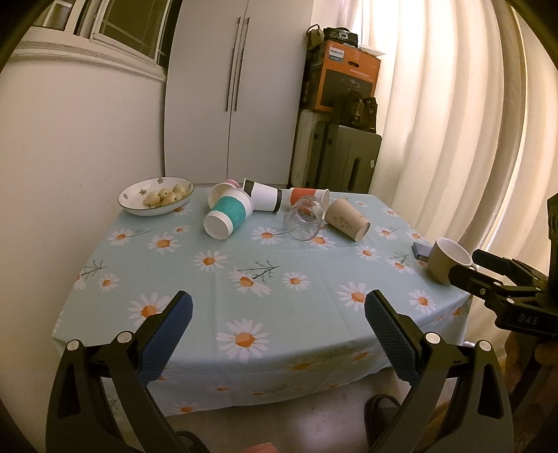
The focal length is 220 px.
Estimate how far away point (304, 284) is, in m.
0.327
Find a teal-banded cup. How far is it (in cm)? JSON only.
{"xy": [228, 215], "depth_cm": 38.0}
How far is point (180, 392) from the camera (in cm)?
22.7
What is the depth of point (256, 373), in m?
0.229
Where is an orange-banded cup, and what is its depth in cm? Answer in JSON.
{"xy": [301, 192], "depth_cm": 50.4}
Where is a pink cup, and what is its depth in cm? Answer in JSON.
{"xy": [228, 181], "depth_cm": 49.7}
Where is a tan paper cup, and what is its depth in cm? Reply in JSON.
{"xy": [346, 218], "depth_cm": 44.3}
